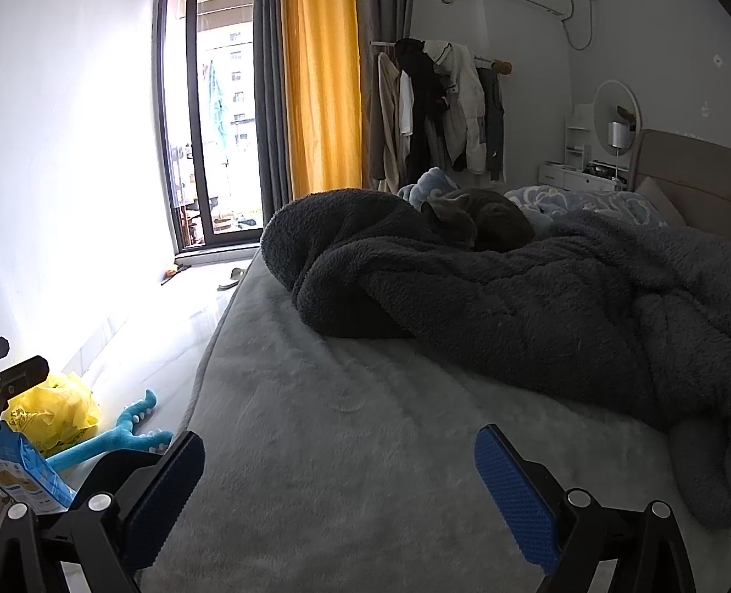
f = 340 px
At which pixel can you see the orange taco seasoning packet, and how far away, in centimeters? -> Orange taco seasoning packet not found.
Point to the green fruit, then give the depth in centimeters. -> Not found.
Compute the norm of the vector from the heaped dark blanket at (532, 303) to pixel (139, 121). -> Around 227.9 cm.
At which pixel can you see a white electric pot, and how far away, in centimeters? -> No white electric pot in this image.
Find any bag. Give the pixel, then the depth in centimeters. -> (57, 410), 63.6 cm
